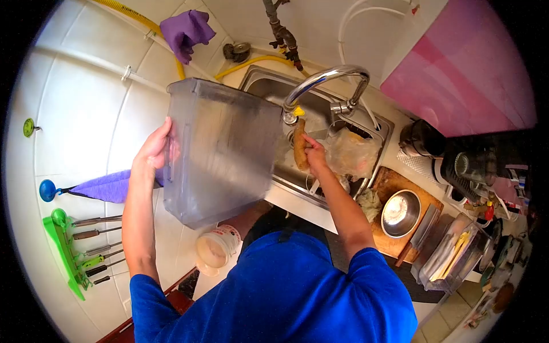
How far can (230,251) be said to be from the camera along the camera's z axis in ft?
4.07

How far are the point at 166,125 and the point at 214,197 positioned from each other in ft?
0.96

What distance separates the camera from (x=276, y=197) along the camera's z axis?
0.67 meters

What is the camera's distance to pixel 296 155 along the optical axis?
1.910ft

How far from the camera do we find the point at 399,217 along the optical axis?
1.845 ft

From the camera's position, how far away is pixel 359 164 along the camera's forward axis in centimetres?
53.8

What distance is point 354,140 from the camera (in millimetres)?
565

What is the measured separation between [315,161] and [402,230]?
1.538 feet

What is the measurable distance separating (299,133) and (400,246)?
644mm

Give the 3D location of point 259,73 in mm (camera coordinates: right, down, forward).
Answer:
(-71, -409, 673)

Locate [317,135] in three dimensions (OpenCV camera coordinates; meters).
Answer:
(0.226, -0.177, 0.916)

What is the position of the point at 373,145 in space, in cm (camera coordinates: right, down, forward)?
(35.8, -8.4, 56.5)

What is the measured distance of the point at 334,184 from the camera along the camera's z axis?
1.532ft

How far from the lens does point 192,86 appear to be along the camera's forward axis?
292mm

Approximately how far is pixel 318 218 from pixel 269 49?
75.3cm

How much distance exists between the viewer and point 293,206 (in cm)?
66.6
